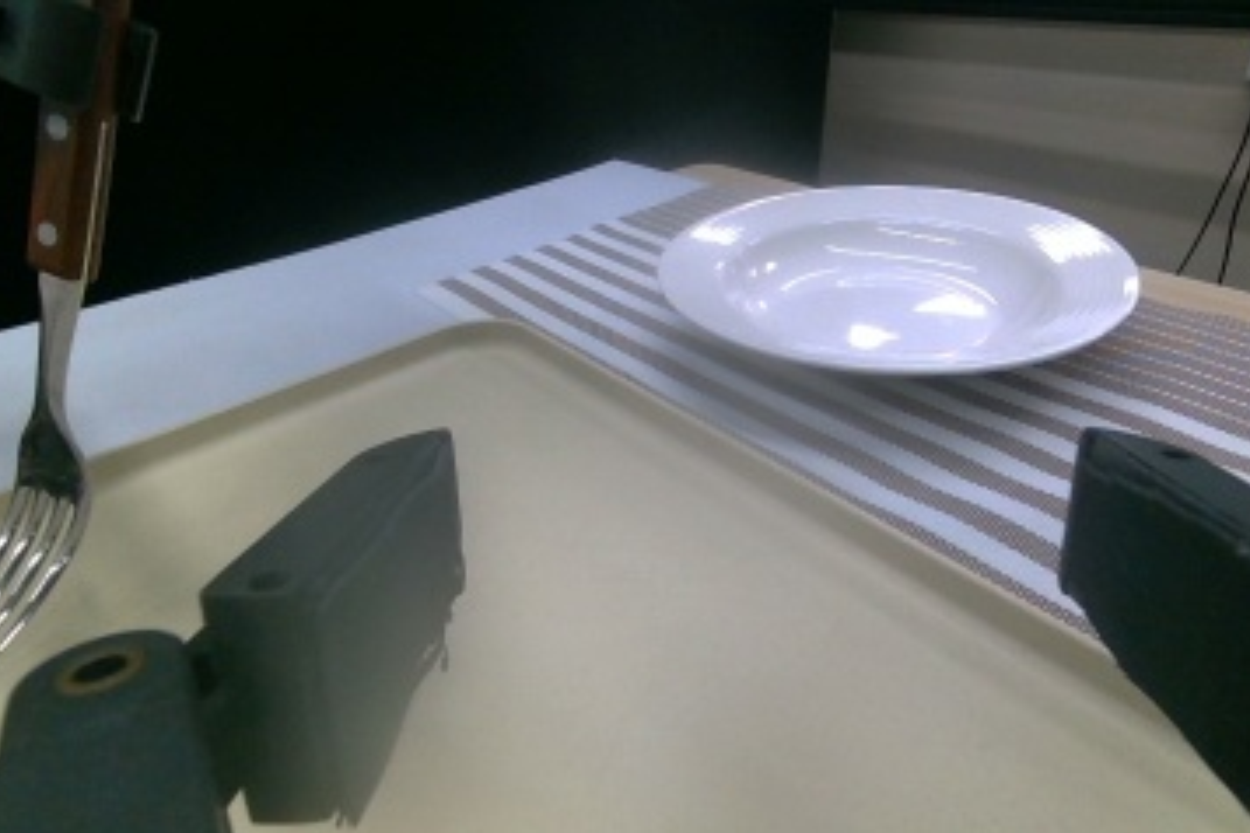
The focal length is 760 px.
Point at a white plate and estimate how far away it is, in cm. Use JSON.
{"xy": [866, 278], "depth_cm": 40.2}
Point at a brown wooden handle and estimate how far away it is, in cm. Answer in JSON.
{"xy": [78, 131], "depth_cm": 17.7}
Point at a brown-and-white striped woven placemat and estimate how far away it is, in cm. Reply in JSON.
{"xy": [943, 449], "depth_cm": 28.4}
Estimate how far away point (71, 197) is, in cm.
18.1
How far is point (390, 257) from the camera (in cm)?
48.6
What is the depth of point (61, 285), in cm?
18.6
